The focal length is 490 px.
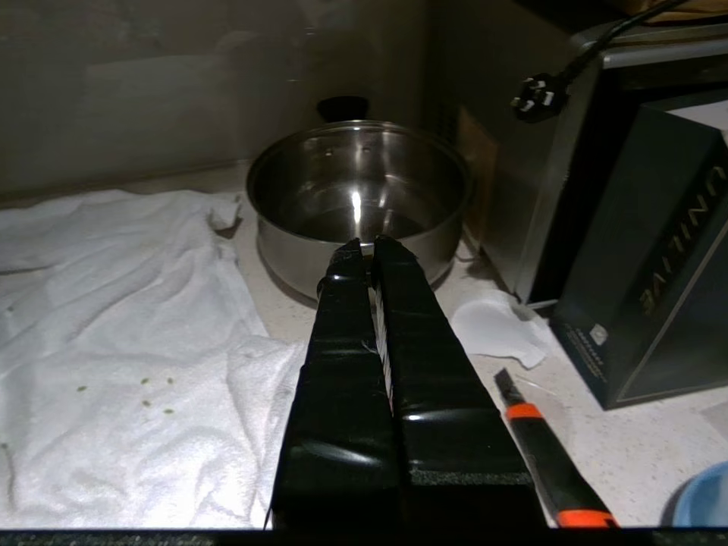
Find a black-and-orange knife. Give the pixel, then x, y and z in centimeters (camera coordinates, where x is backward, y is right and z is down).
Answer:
(535, 424), at (-45.8, 15.6, 14.0)

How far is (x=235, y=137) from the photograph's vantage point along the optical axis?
0.70m

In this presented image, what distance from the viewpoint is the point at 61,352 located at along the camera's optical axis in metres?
0.49

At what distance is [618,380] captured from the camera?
46.4 centimetres

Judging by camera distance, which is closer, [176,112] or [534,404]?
[534,404]

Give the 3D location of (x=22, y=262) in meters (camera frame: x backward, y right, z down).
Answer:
(-0.581, -0.427, -0.014)

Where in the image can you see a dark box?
[690, 266]

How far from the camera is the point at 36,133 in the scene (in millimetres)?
620

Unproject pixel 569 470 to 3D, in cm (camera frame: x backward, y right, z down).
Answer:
(-42.0, 17.2, 16.7)

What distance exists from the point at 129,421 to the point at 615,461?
0.45 meters

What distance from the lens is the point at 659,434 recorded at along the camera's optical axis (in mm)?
466

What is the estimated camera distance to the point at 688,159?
1.145 ft

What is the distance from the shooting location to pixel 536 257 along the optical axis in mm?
500

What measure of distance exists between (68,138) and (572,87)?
2.024 ft

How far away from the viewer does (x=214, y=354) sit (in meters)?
0.50

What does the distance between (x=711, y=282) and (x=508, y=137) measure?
0.22 metres

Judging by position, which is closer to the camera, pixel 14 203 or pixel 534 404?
pixel 534 404

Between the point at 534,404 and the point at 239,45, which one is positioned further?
the point at 239,45

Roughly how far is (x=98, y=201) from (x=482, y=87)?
0.52 meters
